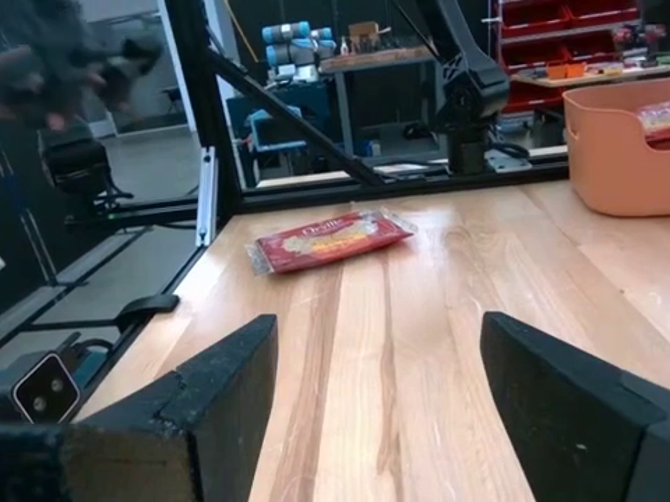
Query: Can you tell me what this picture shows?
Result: A gripper's dark jaws reach over a light wooden tabletop with a red packet and an orange bin on it, with a robot arm and a workshop behind.
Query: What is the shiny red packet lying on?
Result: The wooden tabletop
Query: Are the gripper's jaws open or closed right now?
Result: The gripper is open, with a wide gap between its two dark jaws.
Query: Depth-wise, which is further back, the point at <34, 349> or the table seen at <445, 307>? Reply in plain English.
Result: In this photo, of the point at <34, 349> and the table seen at <445, 307>, the more distant one is the point at <34, 349>.
